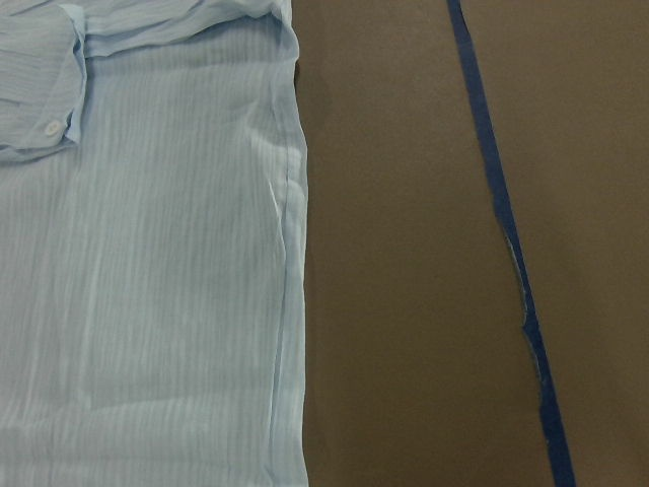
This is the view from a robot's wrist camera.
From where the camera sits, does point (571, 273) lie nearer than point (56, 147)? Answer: Yep
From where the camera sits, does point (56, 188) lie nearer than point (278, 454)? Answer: Nope
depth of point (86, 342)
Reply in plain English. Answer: 28 centimetres, roughly.
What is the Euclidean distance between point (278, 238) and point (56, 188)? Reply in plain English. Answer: That's roughly 16 centimetres.
